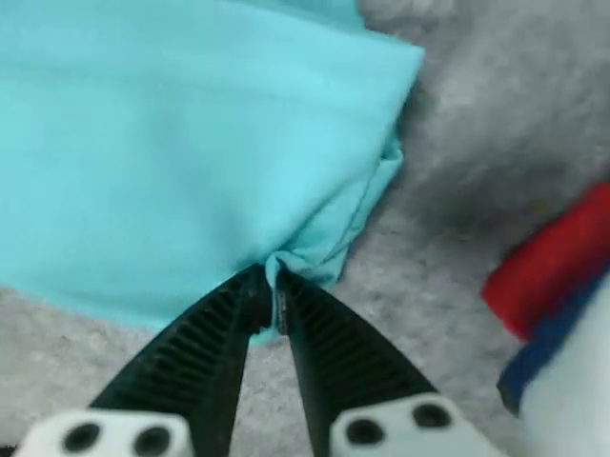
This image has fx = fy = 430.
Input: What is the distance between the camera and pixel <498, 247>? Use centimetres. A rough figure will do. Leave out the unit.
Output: 13
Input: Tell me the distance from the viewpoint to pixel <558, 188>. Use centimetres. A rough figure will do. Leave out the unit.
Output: 11
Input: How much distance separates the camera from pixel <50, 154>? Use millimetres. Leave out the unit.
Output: 120
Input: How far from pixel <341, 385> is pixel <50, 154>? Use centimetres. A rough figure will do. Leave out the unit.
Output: 10
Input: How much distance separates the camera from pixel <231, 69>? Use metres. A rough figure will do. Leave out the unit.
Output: 0.10
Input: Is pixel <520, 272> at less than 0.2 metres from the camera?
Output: Yep.
